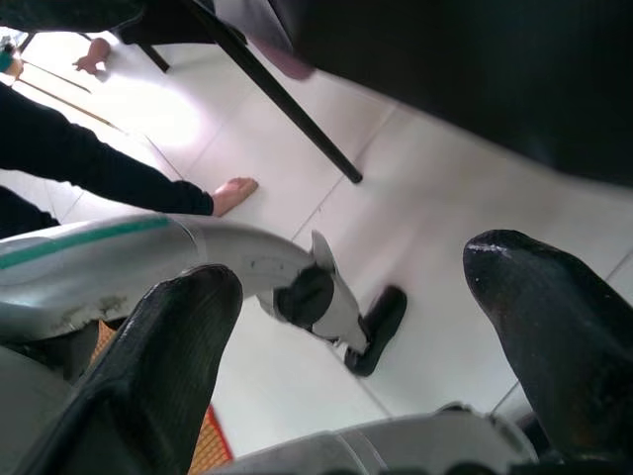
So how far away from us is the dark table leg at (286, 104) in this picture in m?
0.723 m
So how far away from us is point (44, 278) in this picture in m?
0.243 m
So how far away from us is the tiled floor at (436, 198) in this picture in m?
0.816 m
